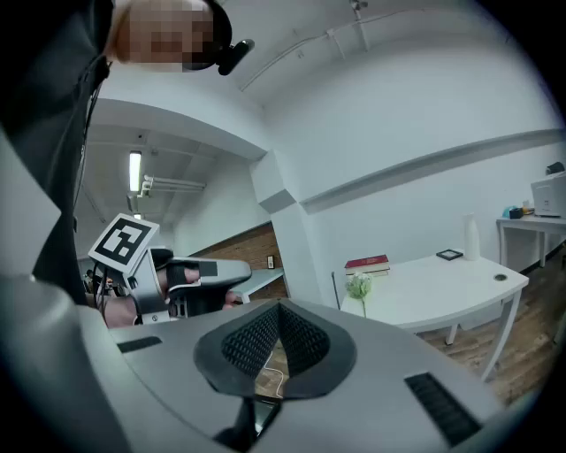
the surface at (x=268, y=119) z-depth: 61.7 inches.
the flowers seen at (x=359, y=286)-to-red book seen at (x=366, y=263) depth gap: 8.4 inches.
the surface at (x=267, y=198) depth estimate: 57.4 inches.
range delta the surface at (x=297, y=223) minus the surface at (x=381, y=287): 35.3 inches.
the surface at (x=322, y=234) vs the surface at (x=378, y=186) nearer: The surface at (x=378, y=186).
straight-line distance the surface at (x=267, y=198) to the red book seen at (x=366, y=263): 45.0 inches.
the surface at (x=325, y=119) distance from lens: 45.3 inches.
